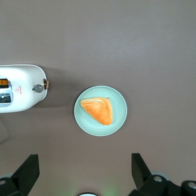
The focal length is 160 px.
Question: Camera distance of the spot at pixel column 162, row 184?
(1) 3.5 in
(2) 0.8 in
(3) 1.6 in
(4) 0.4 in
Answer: (1) 3.5 in

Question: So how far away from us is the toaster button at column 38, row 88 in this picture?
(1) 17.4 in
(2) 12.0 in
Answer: (1) 17.4 in

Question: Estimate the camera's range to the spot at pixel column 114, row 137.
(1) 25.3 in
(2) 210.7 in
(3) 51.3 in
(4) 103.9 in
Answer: (1) 25.3 in

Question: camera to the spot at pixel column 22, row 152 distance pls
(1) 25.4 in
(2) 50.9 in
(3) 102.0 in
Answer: (1) 25.4 in

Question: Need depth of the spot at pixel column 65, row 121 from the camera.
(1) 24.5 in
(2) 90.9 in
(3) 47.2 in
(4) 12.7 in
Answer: (1) 24.5 in

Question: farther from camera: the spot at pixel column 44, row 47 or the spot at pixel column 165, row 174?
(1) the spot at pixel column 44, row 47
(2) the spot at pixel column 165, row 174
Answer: (2) the spot at pixel column 165, row 174

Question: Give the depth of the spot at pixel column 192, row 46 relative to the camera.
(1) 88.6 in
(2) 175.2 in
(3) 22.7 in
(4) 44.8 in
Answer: (3) 22.7 in

